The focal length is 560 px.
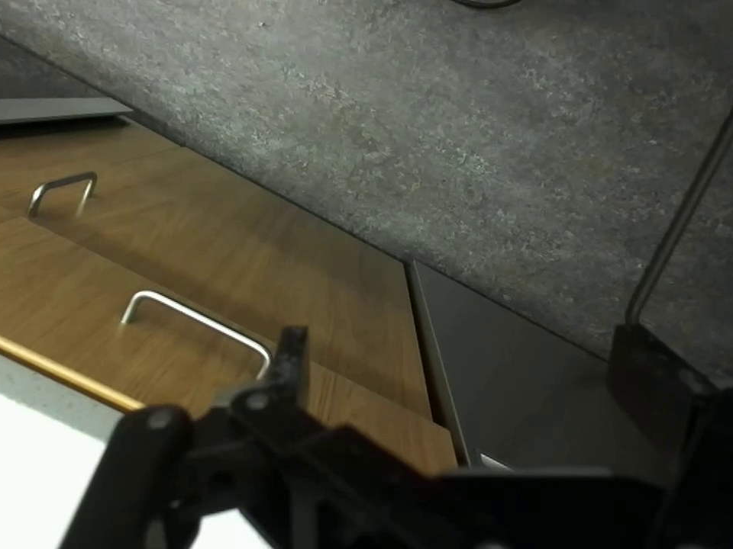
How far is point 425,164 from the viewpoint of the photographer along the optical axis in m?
1.046

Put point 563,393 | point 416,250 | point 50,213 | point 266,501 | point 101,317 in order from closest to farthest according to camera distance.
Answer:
1. point 266,501
2. point 101,317
3. point 50,213
4. point 563,393
5. point 416,250

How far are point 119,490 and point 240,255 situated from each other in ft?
1.882

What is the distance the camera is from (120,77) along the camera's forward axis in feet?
3.303

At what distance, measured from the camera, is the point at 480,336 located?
0.760m

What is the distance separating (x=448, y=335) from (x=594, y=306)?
55.3 centimetres

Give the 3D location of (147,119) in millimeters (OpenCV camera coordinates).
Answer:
(-406, -288, 1027)

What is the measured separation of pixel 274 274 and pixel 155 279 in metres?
0.172

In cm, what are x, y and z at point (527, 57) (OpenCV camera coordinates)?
(28.0, -38.0, 99.0)

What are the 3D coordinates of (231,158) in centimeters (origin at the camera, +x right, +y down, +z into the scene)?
(-25.5, -22.0, 104.9)

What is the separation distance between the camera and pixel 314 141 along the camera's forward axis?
1036 mm

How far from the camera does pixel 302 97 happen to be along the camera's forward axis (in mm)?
1013

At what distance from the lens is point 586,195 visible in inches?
41.79

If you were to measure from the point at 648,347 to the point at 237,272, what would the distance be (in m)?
0.506

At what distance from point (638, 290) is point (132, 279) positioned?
0.953m

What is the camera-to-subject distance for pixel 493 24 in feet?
3.199

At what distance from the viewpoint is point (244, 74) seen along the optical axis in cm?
100.2

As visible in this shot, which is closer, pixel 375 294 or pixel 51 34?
pixel 375 294

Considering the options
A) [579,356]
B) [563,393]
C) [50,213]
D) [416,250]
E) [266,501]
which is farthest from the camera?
[416,250]

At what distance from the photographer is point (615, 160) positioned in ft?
3.421

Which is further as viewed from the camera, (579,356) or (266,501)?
(579,356)

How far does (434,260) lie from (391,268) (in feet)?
0.684

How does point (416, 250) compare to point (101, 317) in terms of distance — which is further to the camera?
point (416, 250)
